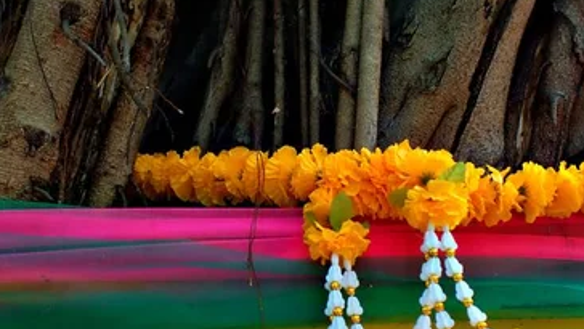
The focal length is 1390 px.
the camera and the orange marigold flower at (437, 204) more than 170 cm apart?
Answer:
no
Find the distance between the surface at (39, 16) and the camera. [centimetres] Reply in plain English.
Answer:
The surface at (39, 16) is at a depth of 134.3 cm.
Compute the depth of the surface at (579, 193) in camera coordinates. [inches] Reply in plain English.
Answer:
The camera is separated from the surface at (579, 193) by 49.6 in.
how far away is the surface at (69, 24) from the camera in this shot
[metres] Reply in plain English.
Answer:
From the viewpoint of this photo, the surface at (69, 24) is 1.342 m away.
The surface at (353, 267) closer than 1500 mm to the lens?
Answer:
yes
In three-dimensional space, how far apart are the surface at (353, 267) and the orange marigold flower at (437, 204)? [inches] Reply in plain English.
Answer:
Taking depth into account, the surface at (353, 267) and the orange marigold flower at (437, 204) are 3.8 in apart.
